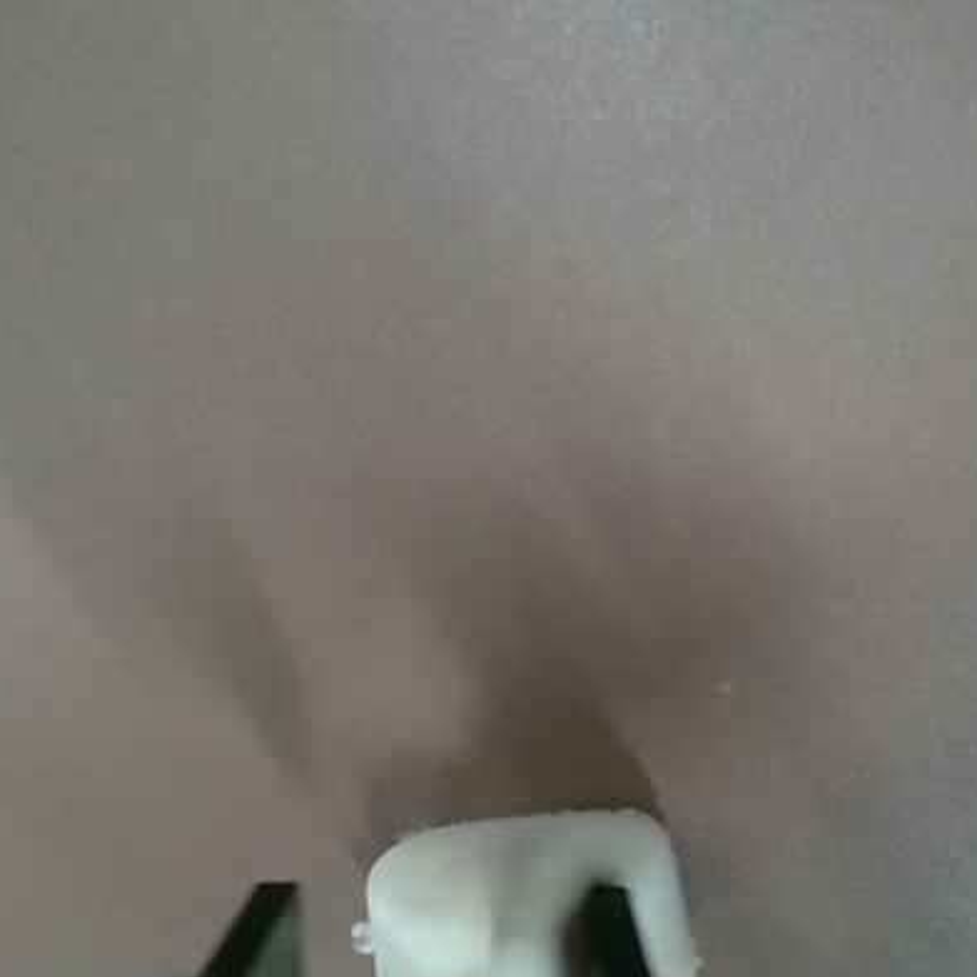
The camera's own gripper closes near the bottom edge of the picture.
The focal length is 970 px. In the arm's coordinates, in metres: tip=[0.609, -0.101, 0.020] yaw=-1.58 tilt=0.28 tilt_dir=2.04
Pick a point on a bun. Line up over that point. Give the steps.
Bun: pixel (517, 958)
Spot straight below the gripper: (438, 974)
Offset right in the picture ≈ 0.017 m
Offset up in the picture ≈ 0.013 m
Picture right, in the arm's axes = (cos(yaw), sin(yaw)) = (cos(-1.58), sin(-1.58)) = (-0.009, -1.000)
Picture up, in the arm's axes = (-sin(yaw), cos(yaw)) = (1.000, -0.009)
Move = offset right * picture right + offset up * picture up = 0.017 * (-0.009, -1.000) + 0.013 * (1.000, -0.009) = (0.013, -0.017) m
Goal = tip + move = (0.609, -0.101) + (0.013, -0.017) = (0.622, -0.118) m
Distance to move = sqrt(0.013^2 + (-0.017)^2) = 0.021 m
Lined up before the move (within 0.02 m)? 0.021 >= 0.02, so no
